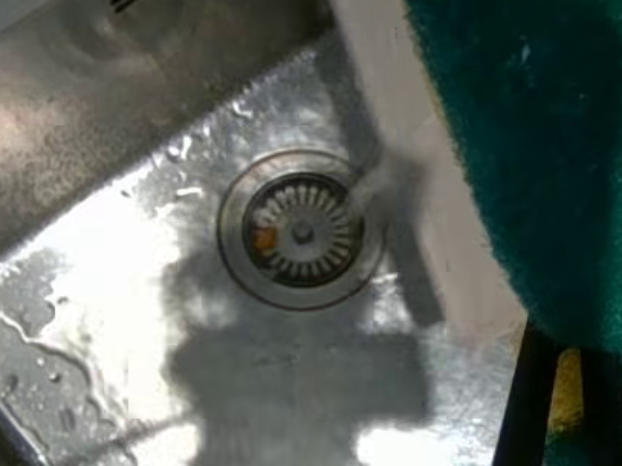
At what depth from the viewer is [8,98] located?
1.947 feet

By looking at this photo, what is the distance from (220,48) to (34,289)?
0.690 feet

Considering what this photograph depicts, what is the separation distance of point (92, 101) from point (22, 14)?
0.114m

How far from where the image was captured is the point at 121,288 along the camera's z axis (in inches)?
29.27

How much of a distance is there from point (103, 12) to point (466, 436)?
0.357 metres

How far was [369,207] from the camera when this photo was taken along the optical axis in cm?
74.8

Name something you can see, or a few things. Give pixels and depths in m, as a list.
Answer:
- drain (297, 231): 0.748 m

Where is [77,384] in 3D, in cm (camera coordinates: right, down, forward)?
(-15.4, 10.4, 72.6)

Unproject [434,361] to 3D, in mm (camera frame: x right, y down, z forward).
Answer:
(88, 92, 715)

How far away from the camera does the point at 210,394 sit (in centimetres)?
72.0

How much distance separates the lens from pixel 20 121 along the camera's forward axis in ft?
2.046

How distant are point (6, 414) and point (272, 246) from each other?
20.7 centimetres

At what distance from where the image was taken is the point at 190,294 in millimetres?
740

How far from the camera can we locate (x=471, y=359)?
71.4 cm

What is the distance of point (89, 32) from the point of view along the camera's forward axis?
59.4 centimetres
